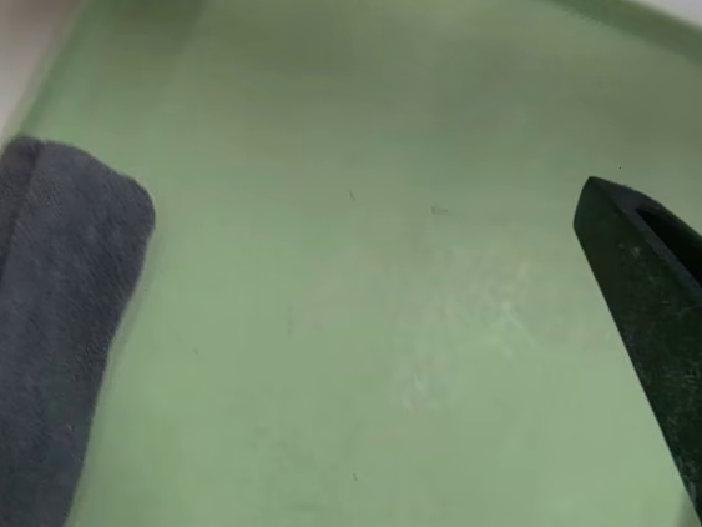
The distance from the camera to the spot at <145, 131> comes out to 286 mm.
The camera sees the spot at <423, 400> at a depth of 283 mm.
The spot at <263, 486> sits 265 mm from the camera.
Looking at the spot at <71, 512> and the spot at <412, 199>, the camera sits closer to the spot at <71, 512>.
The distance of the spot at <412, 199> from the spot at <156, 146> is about 95 mm.
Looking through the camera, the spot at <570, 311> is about 302 mm away.
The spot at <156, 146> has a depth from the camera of 286 mm.
